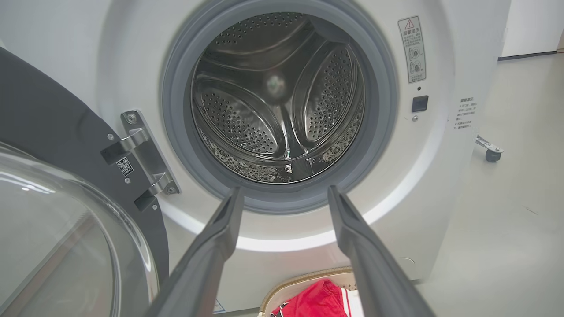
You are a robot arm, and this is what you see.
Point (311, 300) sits 40.6 cm from the camera.
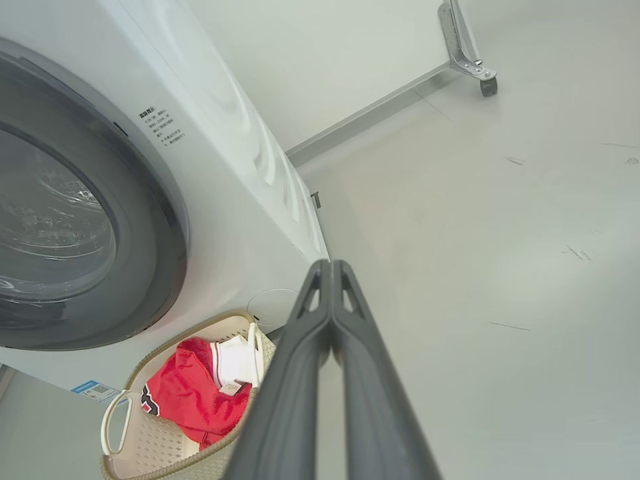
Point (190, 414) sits 50.8 cm from the camera.
